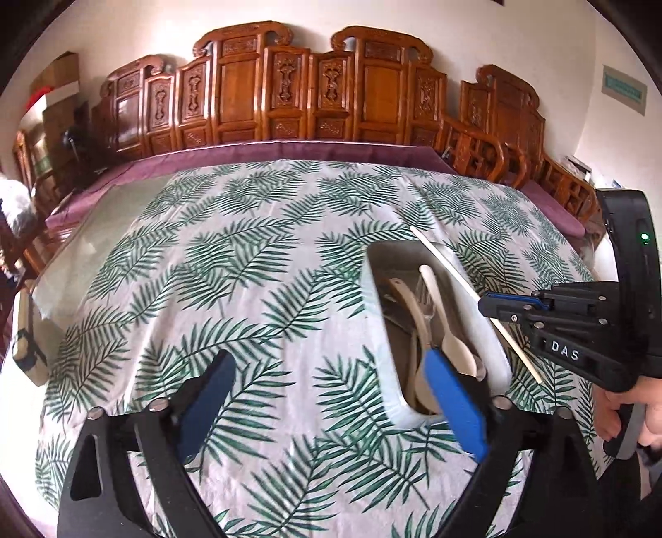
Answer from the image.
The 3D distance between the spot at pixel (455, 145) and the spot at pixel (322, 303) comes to 1.12 m.
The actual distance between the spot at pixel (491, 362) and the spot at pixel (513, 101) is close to 1.64 m.
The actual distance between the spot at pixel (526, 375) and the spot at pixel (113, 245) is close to 0.71 m.
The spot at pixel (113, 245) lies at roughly 0.36 m from the camera.
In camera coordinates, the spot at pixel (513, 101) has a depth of 0.92 m.
